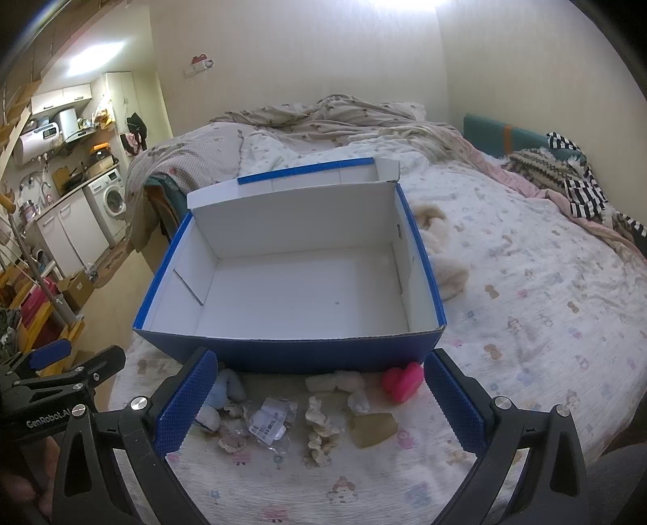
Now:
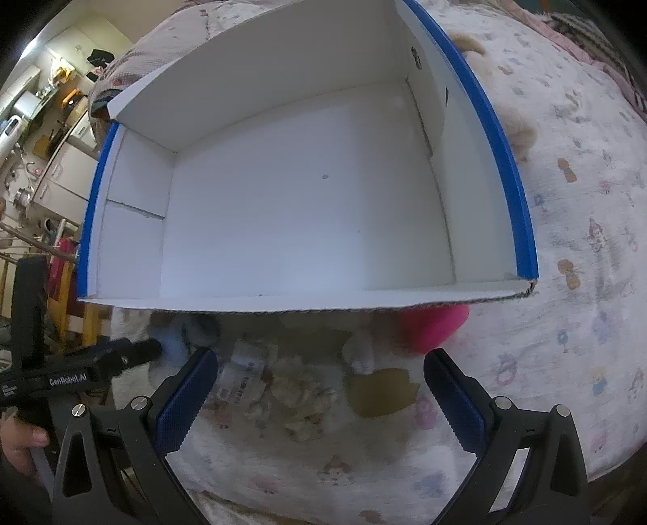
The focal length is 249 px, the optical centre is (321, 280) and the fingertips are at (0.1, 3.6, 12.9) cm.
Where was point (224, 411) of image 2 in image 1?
[243, 451]
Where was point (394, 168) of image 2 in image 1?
[379, 301]
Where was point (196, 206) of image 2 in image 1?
[236, 304]
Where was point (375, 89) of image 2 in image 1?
[370, 250]
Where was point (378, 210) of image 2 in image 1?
[368, 324]
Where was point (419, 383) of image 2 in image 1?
[398, 422]
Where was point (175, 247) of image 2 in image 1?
[211, 324]
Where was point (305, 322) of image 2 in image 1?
[320, 386]
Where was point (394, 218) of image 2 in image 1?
[378, 329]
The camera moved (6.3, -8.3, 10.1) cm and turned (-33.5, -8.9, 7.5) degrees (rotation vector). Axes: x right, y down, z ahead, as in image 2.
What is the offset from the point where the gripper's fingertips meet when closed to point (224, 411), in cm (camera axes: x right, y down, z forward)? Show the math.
In image 1: (243, 451)
Lens distortion: too large to triangulate
Estimated depth ≈ 20.0 cm
Right of the camera ≈ -9.2 cm
Down from the camera ≈ 12.5 cm
Offset = (right, down, depth) − fingertips = (-9.2, 12.5, 20.0) − (0.1, 3.6, 12.9) = (-9.3, 8.9, 7.1) cm
Would closing now pinch that exact spot? no
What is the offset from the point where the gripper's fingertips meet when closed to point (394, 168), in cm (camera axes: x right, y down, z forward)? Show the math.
In image 1: (379, 301)
Lens distortion: too large to triangulate
Estimated depth ≈ 19.1 cm
Right of the camera ≈ 6.2 cm
Down from the camera ≈ -9.5 cm
Offset = (right, down, depth) − fingertips = (6.2, -9.5, 19.1) − (0.1, 3.6, 12.9) = (6.1, -13.1, 6.2) cm
Would closing now pinch that exact spot? no
